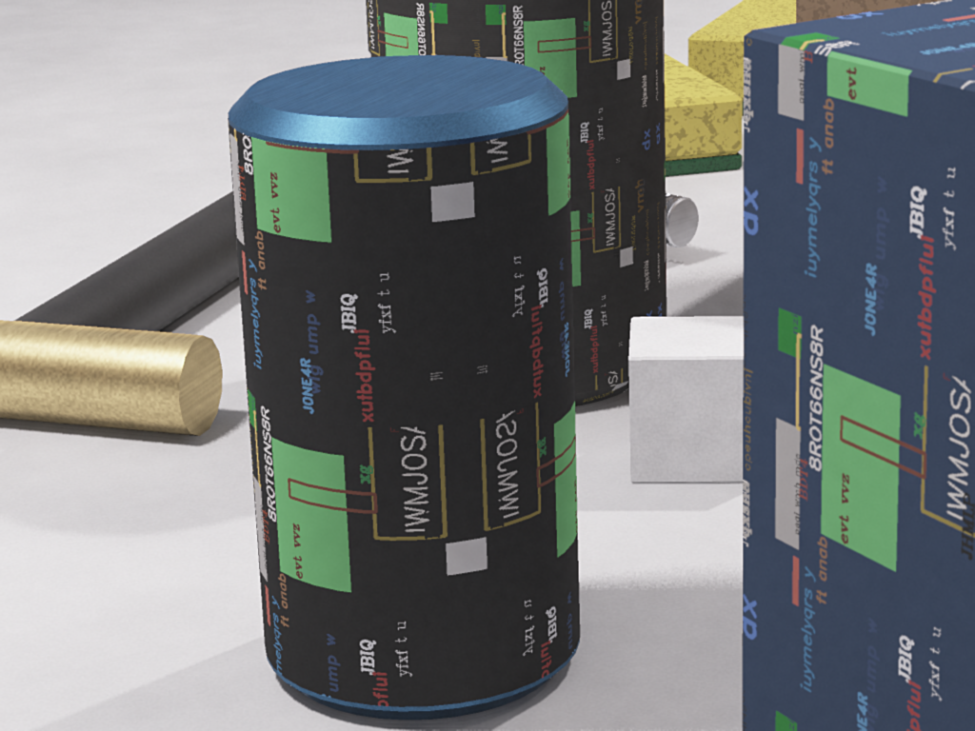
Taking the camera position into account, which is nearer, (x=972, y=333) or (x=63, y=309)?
(x=972, y=333)

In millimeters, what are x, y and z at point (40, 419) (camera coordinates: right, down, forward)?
(-121, 15, 631)

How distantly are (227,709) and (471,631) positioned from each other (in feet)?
0.180

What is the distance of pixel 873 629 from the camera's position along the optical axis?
0.290m

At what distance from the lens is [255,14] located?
1.227 metres

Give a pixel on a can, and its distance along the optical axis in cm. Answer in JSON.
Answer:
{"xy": [409, 379], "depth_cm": 43.7}

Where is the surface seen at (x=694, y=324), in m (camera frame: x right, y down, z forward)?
(0.053, -0.010, 0.593)

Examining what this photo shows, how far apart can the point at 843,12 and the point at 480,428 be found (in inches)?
9.91

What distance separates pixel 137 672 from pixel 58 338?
0.522 feet

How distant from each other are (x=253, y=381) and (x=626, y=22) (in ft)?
0.629

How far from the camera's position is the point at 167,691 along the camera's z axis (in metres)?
0.480

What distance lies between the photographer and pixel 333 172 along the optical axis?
1.399 ft

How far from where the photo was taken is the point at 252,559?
1.784ft

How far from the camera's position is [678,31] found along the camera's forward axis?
114.2 centimetres

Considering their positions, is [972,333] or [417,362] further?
[417,362]

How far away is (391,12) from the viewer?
1.997ft

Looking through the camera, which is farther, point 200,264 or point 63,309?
point 200,264

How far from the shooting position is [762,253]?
0.296 meters
